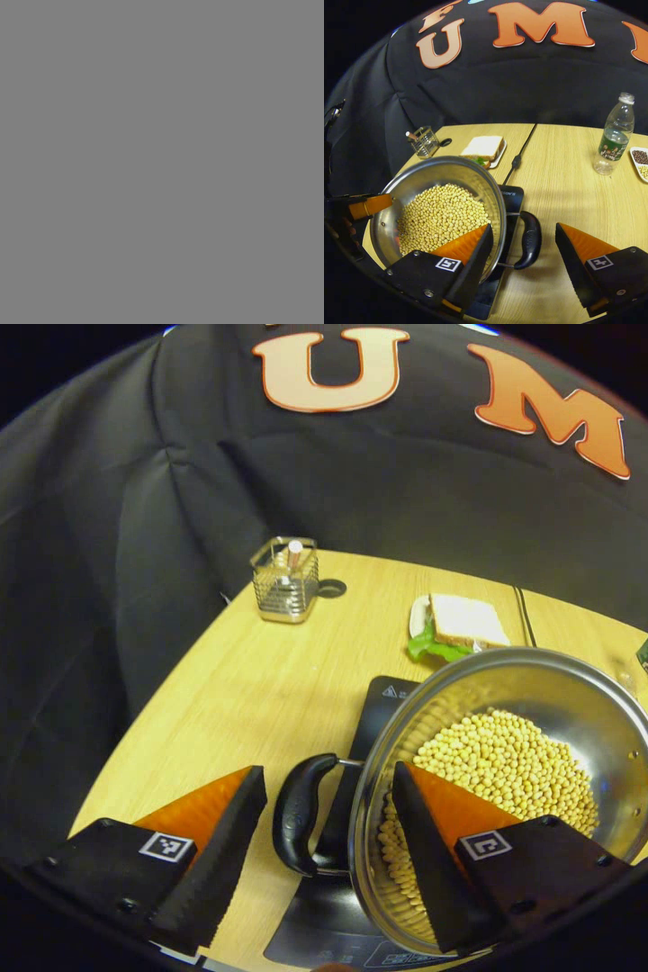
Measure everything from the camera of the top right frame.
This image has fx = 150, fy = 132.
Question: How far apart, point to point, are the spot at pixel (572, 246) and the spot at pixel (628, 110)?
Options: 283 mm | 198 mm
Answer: 283 mm

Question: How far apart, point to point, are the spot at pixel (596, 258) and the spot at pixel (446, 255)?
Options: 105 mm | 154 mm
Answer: 105 mm

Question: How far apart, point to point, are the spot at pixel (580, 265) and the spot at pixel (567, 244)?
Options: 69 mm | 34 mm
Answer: 34 mm

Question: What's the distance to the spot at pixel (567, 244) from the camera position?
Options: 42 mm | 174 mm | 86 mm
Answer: 86 mm

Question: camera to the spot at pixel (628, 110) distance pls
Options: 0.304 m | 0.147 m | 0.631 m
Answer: 0.147 m

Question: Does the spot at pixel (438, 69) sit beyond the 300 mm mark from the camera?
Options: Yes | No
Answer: Yes

